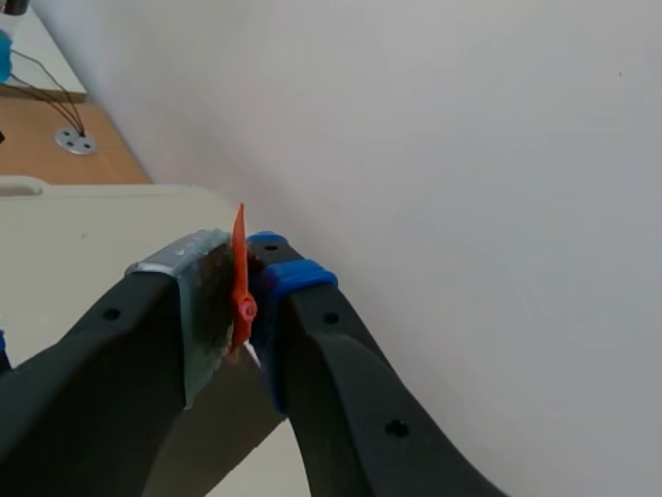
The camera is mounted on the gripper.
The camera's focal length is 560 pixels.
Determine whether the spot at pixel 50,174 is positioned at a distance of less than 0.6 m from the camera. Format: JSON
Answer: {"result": false}
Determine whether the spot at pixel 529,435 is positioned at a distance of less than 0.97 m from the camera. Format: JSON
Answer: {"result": true}
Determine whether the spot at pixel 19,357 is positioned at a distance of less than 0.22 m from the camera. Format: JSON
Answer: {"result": false}
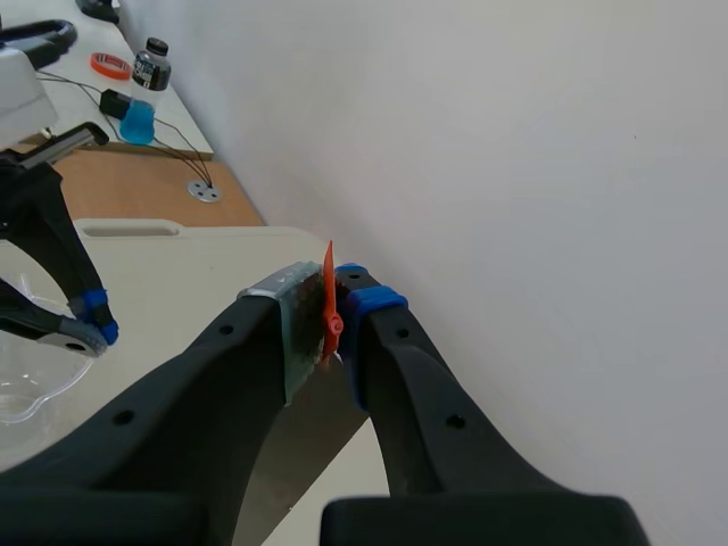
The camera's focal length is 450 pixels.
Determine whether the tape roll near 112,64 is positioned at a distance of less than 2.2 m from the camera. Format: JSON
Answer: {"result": true}
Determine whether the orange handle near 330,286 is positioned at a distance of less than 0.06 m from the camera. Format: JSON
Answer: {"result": false}
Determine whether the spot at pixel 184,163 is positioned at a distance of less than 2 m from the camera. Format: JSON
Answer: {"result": true}
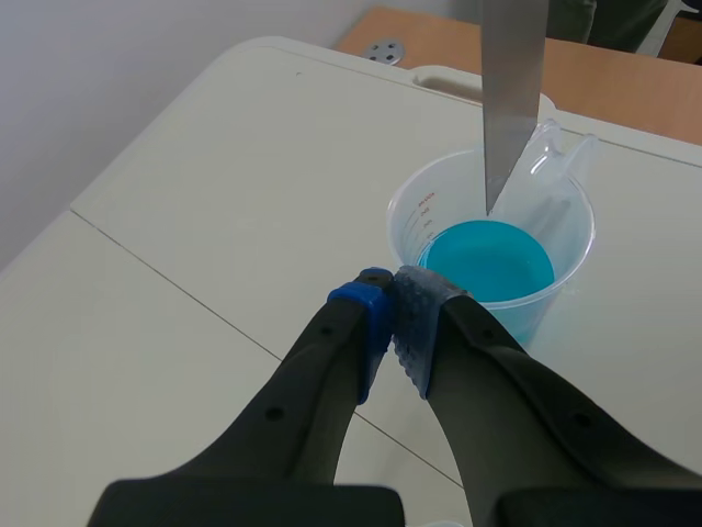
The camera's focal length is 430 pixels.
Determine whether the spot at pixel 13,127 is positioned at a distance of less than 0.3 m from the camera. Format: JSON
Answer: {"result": false}
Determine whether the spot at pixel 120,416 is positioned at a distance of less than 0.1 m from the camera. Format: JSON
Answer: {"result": false}
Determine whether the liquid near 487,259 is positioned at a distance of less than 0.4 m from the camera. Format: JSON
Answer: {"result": true}
